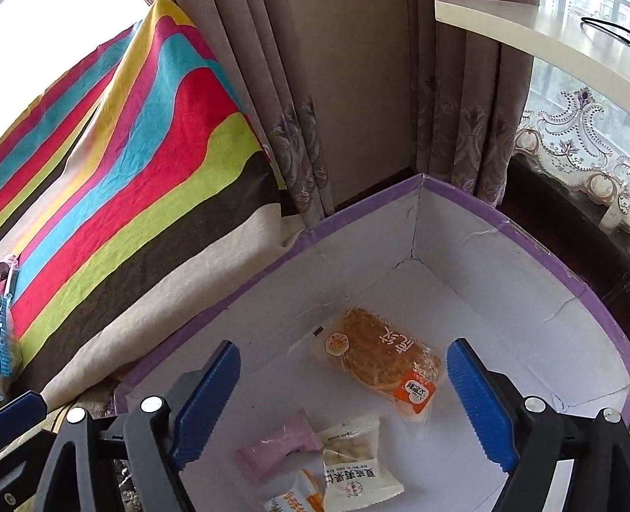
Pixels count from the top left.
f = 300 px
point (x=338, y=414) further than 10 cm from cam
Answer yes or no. yes
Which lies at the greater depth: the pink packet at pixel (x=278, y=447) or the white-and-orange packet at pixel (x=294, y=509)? pink packet
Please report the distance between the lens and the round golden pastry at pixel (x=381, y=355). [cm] 21.1
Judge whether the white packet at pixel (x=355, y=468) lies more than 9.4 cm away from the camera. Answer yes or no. yes
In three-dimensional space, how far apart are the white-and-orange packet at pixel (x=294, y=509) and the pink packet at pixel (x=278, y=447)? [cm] 5.7
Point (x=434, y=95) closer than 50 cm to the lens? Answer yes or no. no
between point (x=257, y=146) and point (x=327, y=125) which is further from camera point (x=327, y=125)
